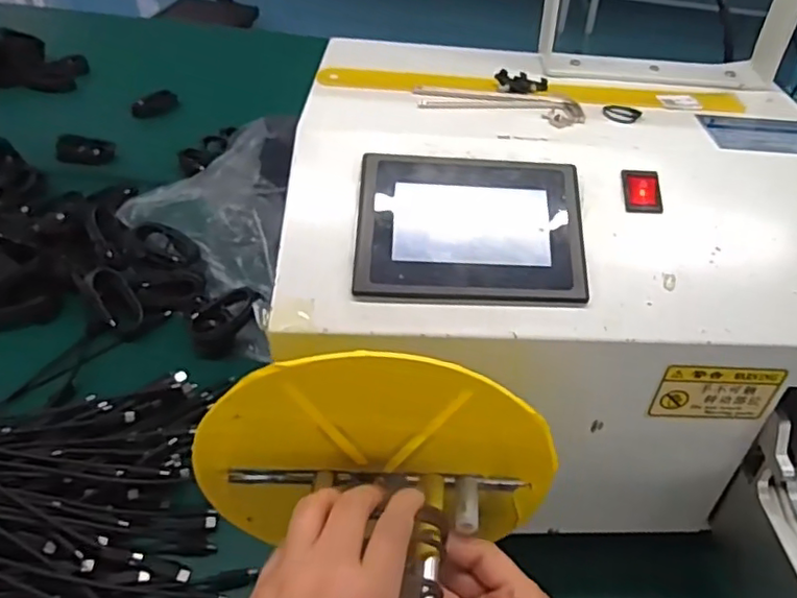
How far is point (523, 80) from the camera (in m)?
0.47
